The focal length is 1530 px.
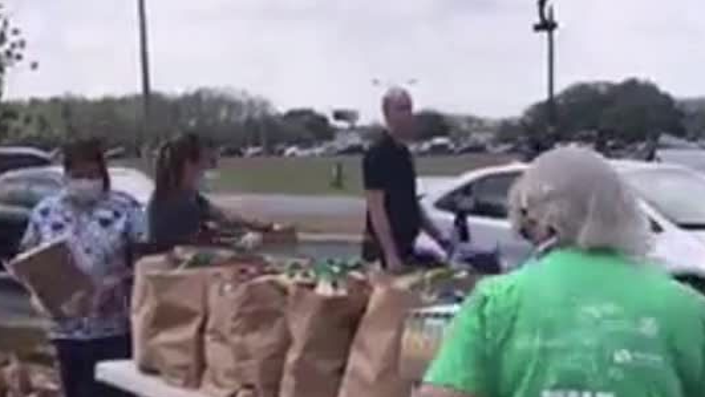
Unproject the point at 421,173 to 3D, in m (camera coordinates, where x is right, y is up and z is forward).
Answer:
(0.23, 0.08, 5.18)

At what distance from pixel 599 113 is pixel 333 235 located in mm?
1815

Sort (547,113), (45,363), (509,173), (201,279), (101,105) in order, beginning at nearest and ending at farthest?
(101,105) < (547,113) < (509,173) < (201,279) < (45,363)

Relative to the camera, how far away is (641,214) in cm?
226

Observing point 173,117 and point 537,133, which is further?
point 537,133

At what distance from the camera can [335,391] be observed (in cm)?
349

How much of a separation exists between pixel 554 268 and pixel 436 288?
3.86 feet

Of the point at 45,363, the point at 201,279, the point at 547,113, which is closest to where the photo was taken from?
the point at 547,113

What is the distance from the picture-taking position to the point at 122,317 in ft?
16.2

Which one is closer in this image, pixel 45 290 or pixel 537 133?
pixel 537 133

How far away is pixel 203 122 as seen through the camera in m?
2.27

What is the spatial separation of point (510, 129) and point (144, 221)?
1.93 m

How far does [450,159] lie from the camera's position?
13.2ft

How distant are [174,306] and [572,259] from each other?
2153 mm

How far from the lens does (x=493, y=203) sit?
5777 millimetres

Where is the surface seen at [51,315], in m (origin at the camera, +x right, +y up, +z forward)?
(-0.93, -0.36, 4.73)

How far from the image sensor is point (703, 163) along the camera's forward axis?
16.4ft

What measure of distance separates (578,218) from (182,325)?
2104mm

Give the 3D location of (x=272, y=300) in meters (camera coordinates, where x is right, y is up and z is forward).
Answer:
(-0.19, -0.25, 3.72)

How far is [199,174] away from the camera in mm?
3413

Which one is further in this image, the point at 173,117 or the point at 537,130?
the point at 537,130

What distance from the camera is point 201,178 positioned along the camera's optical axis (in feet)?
11.6

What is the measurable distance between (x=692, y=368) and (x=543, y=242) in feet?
0.94
